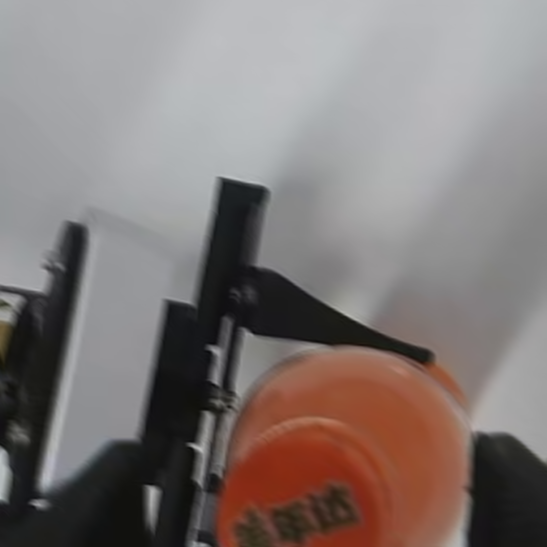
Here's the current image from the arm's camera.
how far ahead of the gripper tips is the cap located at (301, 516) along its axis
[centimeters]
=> 0.6 centimetres.
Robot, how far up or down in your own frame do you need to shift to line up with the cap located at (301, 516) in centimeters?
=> 0.8 centimetres down.
